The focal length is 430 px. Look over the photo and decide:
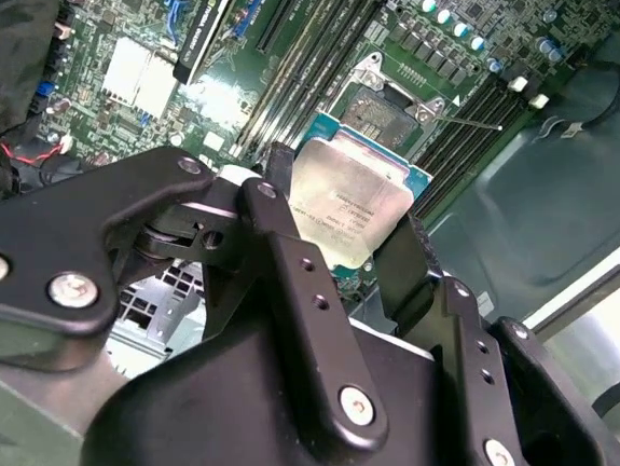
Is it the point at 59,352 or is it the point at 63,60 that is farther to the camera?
the point at 63,60

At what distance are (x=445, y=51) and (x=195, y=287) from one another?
0.287 m

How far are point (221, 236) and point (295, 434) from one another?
0.057 m

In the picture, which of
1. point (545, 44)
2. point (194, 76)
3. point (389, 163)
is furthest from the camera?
point (545, 44)

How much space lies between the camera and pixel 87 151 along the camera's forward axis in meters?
0.336

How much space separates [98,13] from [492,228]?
0.990 feet

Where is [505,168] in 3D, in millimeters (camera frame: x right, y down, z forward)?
(145, -48, 316)

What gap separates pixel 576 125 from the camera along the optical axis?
0.870 ft

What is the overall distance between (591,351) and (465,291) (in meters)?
0.327

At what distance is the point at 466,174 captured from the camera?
13.01 inches

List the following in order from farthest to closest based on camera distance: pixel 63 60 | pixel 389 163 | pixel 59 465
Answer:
pixel 63 60 > pixel 389 163 > pixel 59 465

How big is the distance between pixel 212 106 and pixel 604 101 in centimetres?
25.5

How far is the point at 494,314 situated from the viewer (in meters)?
0.249

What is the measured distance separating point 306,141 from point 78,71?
24.8 centimetres

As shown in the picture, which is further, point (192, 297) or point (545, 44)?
point (192, 297)

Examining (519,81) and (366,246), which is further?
(519,81)

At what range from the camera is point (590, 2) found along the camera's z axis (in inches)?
10.43

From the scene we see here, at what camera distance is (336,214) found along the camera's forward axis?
0.496 ft

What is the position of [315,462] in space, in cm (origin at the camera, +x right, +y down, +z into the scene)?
(0.1, 3.3, 6.1)

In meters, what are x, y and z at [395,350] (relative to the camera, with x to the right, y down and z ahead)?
(0.019, 0.025, 0.093)

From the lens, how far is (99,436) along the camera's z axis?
0.055 meters

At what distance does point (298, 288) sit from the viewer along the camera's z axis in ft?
0.267

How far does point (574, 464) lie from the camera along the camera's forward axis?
3.40 inches
